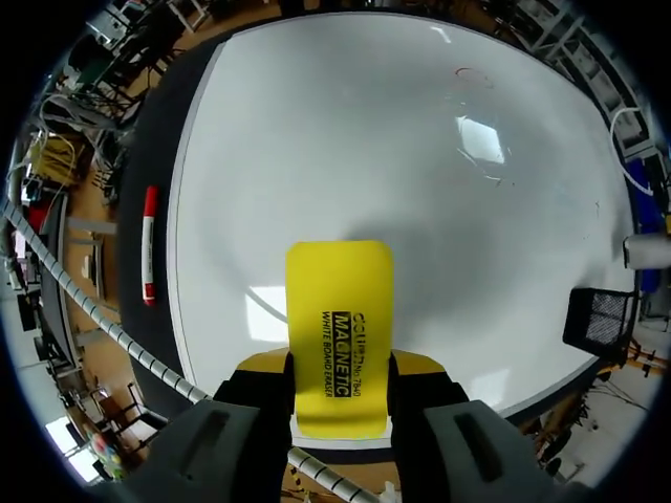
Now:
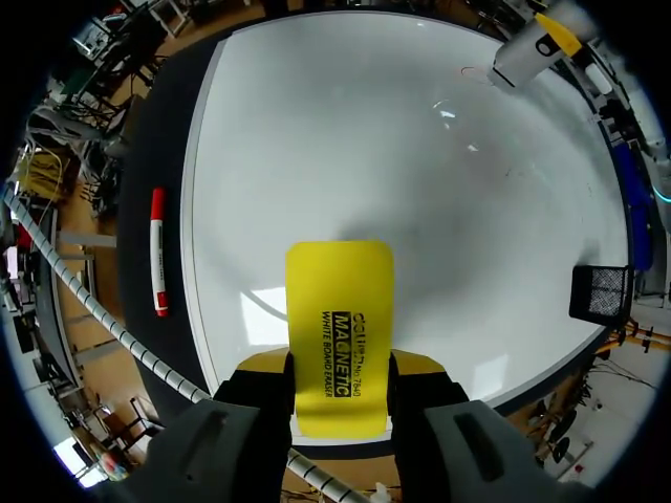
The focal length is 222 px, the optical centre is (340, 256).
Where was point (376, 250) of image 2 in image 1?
moved
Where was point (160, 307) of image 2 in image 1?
[148, 297]
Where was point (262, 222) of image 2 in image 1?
[234, 225]
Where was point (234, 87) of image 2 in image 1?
[224, 92]
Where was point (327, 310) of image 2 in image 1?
moved
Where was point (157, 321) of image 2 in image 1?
[145, 309]
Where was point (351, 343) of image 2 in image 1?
moved
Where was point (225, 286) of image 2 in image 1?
[201, 283]
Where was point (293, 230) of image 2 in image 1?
[260, 234]
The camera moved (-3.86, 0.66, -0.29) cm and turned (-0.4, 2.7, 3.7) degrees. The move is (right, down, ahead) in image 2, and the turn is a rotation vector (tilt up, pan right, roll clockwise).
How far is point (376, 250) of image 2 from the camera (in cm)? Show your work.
Same point in image 1: it moved, so can't triangulate
Estimated depth ≈ 9.3 cm
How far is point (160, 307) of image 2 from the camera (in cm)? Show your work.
Same point in image 1: (148, 297)
Lens distortion: too large to triangulate
Estimated depth ≈ 17.6 cm
